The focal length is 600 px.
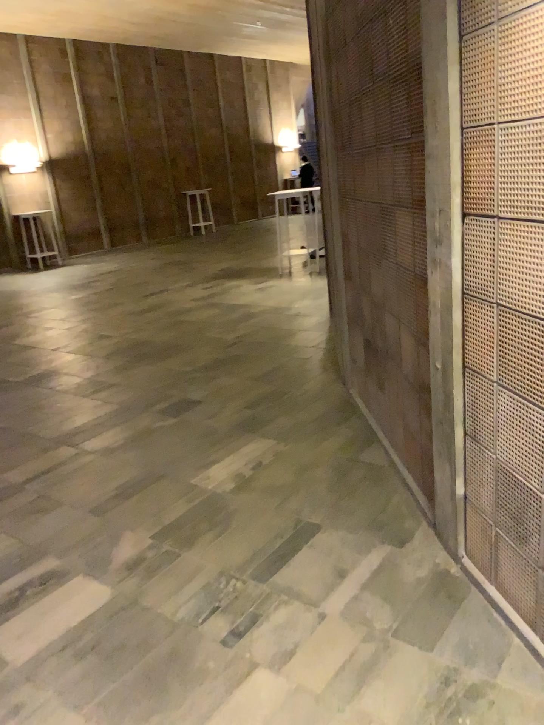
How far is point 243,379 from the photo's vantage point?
4605mm

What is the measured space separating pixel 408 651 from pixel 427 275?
126 centimetres

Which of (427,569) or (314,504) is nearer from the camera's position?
(427,569)

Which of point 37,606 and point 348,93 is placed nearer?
point 37,606

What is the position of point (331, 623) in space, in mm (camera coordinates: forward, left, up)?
(2090, -211, -932)

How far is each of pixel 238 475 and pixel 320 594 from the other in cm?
104

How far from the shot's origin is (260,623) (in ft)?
6.99

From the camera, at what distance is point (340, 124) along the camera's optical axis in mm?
3275

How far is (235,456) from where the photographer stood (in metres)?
3.41

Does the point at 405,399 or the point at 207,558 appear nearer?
the point at 207,558

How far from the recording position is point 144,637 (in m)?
2.12

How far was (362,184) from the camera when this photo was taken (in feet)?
9.74

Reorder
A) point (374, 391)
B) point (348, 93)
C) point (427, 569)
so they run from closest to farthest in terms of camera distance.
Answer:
1. point (427, 569)
2. point (348, 93)
3. point (374, 391)

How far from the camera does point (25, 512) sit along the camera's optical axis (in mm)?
3061

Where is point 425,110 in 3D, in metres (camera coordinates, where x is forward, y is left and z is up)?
(1.98, -0.51, 0.80)

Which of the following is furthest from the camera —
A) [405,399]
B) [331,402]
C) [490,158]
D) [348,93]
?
[331,402]

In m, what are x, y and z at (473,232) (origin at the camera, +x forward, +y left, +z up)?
(1.82, -0.61, 0.37)

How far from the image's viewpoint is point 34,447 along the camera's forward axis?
12.6 feet

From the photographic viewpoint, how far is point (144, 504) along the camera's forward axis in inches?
118

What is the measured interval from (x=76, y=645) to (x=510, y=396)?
1.69 meters

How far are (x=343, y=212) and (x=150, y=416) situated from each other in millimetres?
1872

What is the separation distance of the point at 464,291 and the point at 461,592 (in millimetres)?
1075

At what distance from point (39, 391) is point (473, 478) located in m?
3.86
